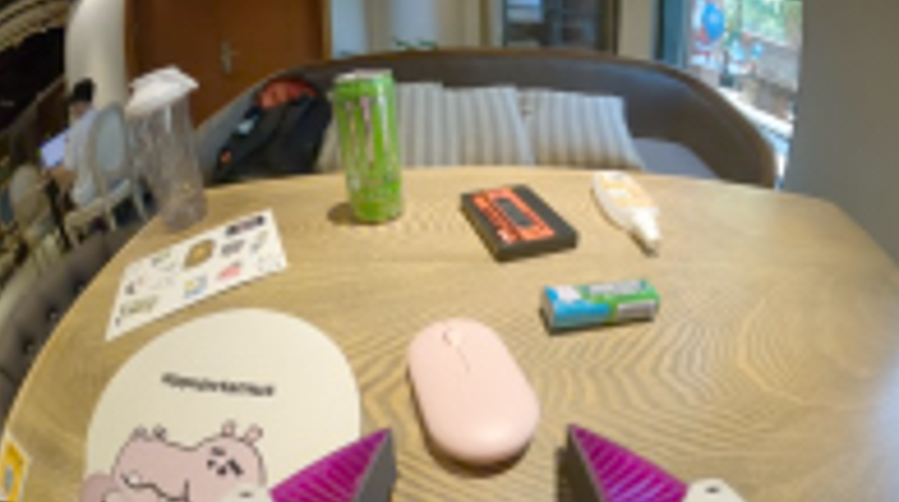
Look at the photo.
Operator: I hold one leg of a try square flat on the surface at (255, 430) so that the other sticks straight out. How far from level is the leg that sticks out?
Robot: ~90°
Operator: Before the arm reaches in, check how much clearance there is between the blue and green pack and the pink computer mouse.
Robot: ~3.8 centimeters
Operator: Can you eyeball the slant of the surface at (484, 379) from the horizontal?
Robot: ~4°
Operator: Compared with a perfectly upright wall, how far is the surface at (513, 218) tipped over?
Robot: ~89°
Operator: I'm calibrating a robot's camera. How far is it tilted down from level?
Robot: ~32°
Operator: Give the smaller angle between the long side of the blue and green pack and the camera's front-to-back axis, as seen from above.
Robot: ~89°
